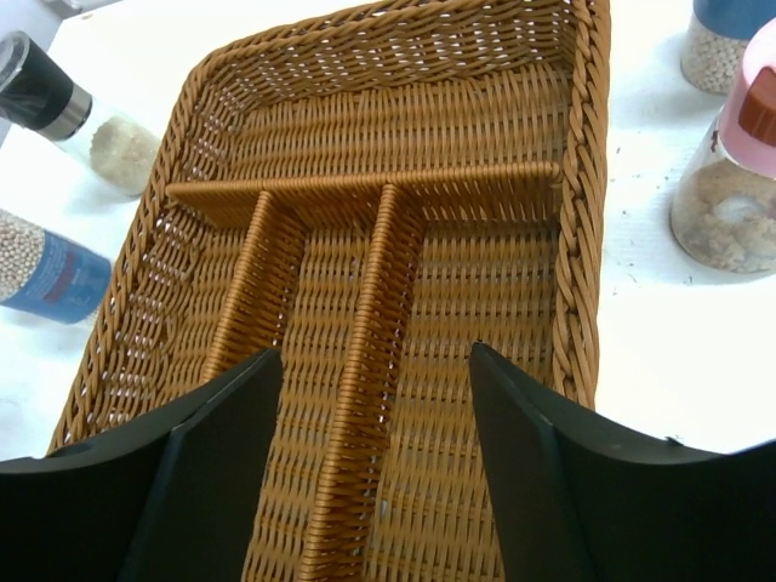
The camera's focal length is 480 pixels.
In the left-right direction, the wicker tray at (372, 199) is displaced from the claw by 0.4 cm to the left.
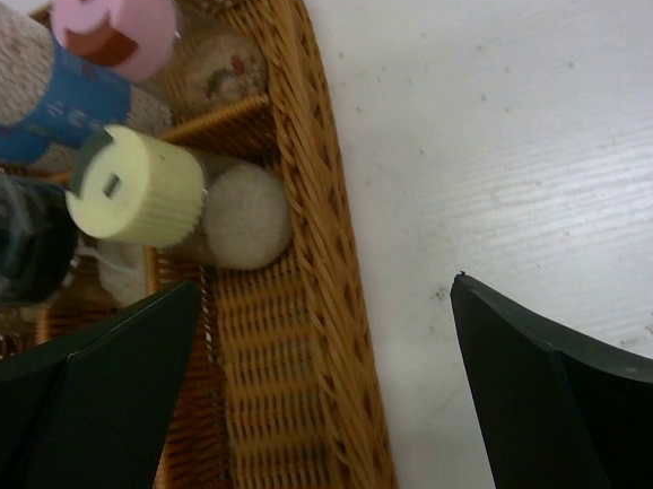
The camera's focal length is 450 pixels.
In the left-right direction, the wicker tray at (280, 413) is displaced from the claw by 2.8 cm to the left.
